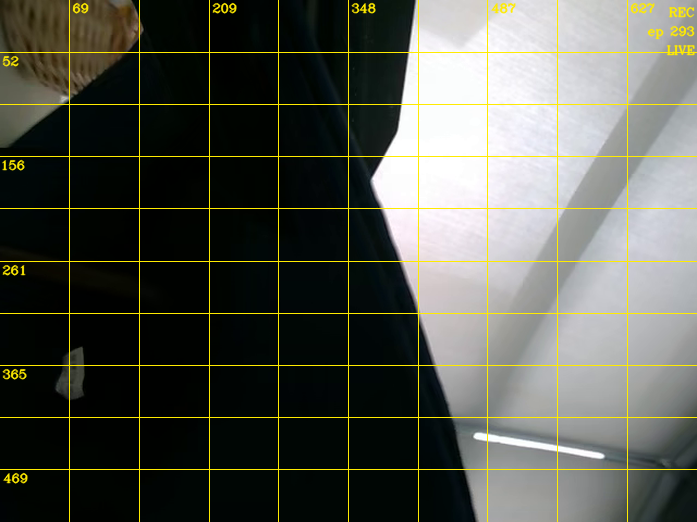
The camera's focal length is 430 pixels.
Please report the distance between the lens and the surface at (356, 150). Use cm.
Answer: 6.4 centimetres from the camera.
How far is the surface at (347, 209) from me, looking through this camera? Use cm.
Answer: 6.2 centimetres.
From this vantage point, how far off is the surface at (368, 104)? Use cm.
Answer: It's roughly 6.4 centimetres from the lens.
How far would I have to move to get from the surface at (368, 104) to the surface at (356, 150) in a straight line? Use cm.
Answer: About 0.7 centimetres, straight-line.
